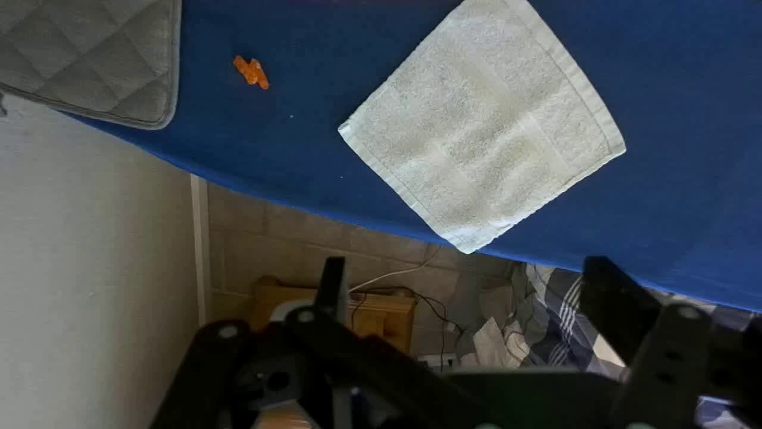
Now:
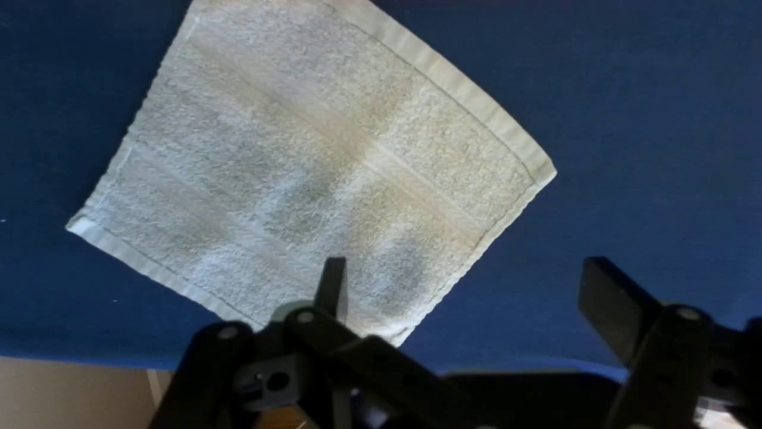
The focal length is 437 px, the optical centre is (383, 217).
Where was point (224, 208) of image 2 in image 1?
[430, 134]
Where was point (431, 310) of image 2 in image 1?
[527, 216]
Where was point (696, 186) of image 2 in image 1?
[699, 172]
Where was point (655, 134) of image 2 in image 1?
[686, 138]
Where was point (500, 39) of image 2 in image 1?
[617, 67]
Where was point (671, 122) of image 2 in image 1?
[697, 133]
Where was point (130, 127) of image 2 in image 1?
[389, 76]
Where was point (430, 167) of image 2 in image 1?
[554, 133]
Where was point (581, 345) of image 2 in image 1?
[606, 253]
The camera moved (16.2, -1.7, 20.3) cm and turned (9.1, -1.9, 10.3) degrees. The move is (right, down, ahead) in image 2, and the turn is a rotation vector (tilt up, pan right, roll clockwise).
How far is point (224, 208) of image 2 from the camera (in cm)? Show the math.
Match in image 1: (430, 134)
Lens distortion: small
With the camera's turn undone = (430, 134) rotated by (-9.1, 1.9, -10.3) degrees = (434, 196)
Disparity in x = 434 - 224 = 210 px
Pixels from centre = 434 - 383 = 51 px
Depth = (focal length · move right - pixels from centre · move ahead) / disparity = (437 · 16.2 - 51 · 20.3) / 210 = (7079.4 - 1035.3) / 210 = 6044.1 / 210 = 28.8 cm
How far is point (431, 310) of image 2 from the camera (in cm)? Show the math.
Match in image 1: (527, 216)
Lens distortion: small
With the camera's turn undone = (527, 216) rotated by (-9.1, 1.9, -10.3) degrees = (548, 258)
Disparity in x = 548 - 431 = 117 px
Pixels from centre = 548 - 383 = 165 px
Depth = (focal length · move right - pixels from centre · move ahead) / disparity = (437 · 16.2 - 165 · 20.3) / 117 = (7079.4 - 3349.5) / 117 = 3729.9 / 117 = 31.9 cm
